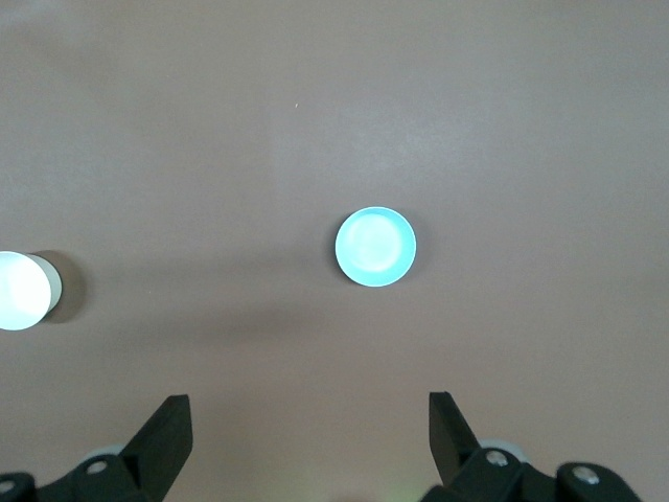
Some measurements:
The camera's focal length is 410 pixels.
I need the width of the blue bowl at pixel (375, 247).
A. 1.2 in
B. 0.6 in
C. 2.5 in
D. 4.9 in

D

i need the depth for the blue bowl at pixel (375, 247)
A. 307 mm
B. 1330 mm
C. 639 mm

C

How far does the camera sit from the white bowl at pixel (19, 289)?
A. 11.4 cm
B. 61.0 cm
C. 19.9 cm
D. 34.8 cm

B

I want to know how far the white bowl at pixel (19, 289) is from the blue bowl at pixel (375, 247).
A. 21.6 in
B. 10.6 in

A

